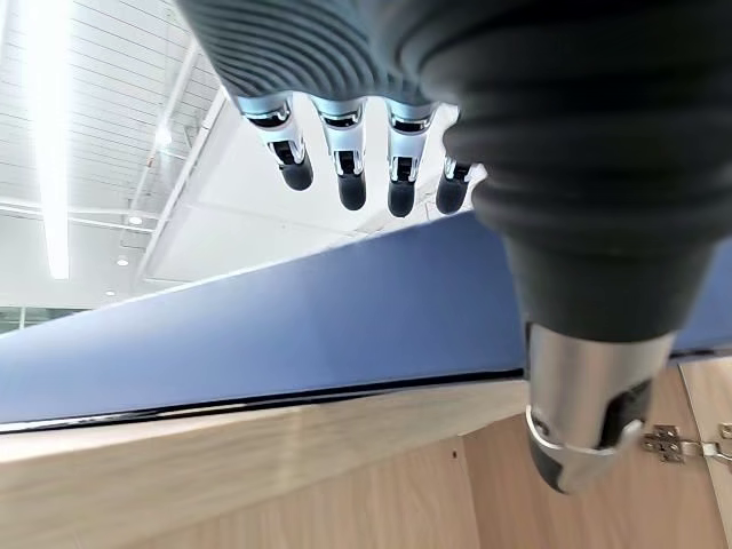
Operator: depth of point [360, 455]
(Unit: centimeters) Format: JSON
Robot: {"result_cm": 10.3}
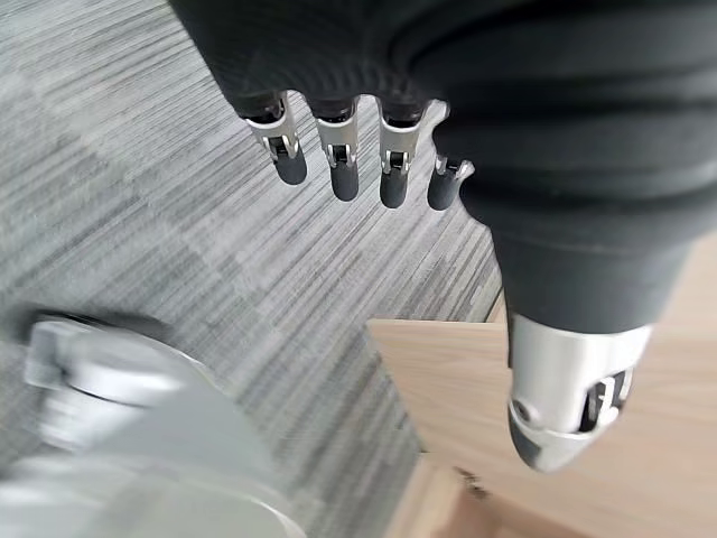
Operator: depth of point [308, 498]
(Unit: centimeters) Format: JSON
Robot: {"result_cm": 70.1}
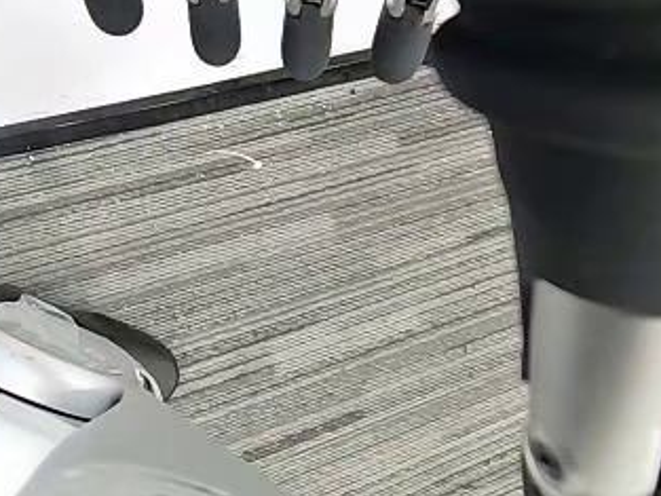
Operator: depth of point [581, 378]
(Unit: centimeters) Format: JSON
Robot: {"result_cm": 7.1}
